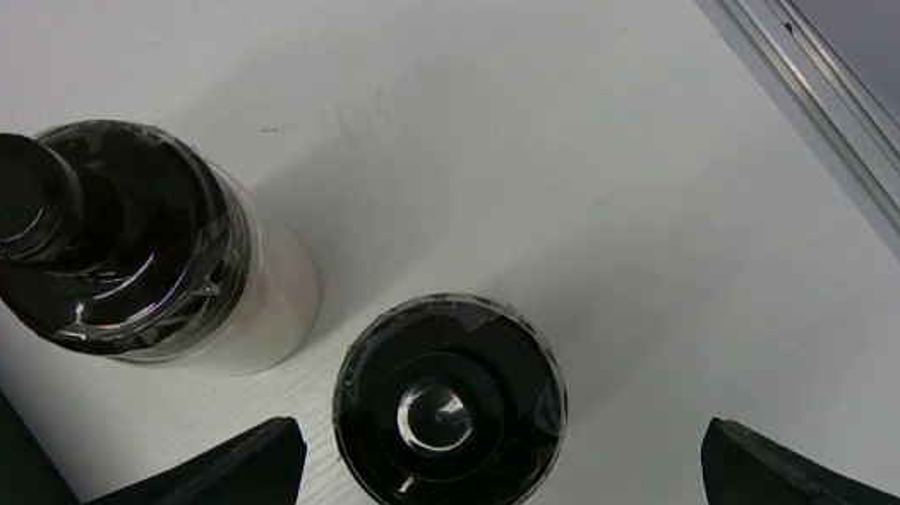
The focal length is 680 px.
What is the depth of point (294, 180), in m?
0.272
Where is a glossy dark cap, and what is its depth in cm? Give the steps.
Pixel: (18, 197)
Opposite edges: (18, 136), (18, 261)
Size in pixels = 261 − 136 = 125 px
Real size ≈ 2.4 cm
Distance = focal length × real size / size in pixels = 680 × 2.4 / 125 = 13.1 cm
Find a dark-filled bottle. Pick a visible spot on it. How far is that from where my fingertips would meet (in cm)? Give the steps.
Where the fingertips would meet: pixel (498, 434), depth ≈ 14.9 cm
Dark-filled bottle: pixel (124, 249), depth ≈ 14.8 cm
Ahead = object depth − fingertip depth = 14.8 − 14.9 = -0.1 cm
Right of the fingertips ≈ -8.2 cm
Down from the fingertips ≈ -4.1 cm
Total distance = √(ahead² + right² + down²) = √((-0.1)² + (-8.2)² + (-4.1)²) = 9.2 cm
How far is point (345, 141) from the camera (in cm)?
27.4
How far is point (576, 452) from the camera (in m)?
0.271
